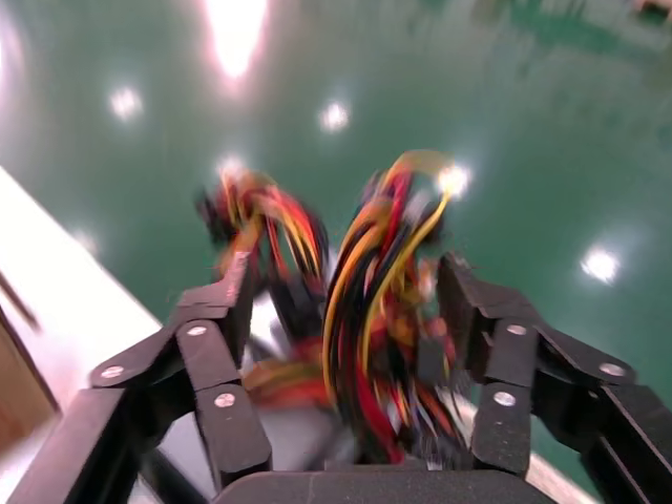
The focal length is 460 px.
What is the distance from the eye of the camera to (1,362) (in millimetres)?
348

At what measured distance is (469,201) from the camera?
2.13 meters

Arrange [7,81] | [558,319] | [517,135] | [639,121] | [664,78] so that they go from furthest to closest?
[664,78]
[639,121]
[517,135]
[7,81]
[558,319]

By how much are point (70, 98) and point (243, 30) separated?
1.26m

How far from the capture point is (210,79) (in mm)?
2432

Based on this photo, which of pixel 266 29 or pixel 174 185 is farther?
pixel 266 29

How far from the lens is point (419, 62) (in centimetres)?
309.4

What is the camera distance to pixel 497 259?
189.1 cm

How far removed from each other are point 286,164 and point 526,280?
3.677ft

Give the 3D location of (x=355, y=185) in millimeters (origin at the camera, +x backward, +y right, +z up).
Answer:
(-2044, 83, 295)

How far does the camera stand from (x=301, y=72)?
8.782ft

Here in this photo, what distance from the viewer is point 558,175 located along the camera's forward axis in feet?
7.98

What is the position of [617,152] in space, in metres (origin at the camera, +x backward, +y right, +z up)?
(-2.745, 1.646, 0.581)

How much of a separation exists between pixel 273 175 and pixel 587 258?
1.40m

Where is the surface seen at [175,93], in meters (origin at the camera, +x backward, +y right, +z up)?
(-2.274, -0.809, 0.797)

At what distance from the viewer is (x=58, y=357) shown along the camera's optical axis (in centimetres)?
50.8

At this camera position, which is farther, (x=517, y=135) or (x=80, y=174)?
(x=517, y=135)

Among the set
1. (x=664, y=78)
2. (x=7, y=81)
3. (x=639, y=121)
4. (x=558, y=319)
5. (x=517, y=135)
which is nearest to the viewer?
(x=558, y=319)

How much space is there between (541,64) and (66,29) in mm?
3208

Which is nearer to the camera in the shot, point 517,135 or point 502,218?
point 502,218

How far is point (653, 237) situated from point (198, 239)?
6.816 feet

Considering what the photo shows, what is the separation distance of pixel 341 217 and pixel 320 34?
5.960 ft

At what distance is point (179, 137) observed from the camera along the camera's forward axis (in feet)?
6.68
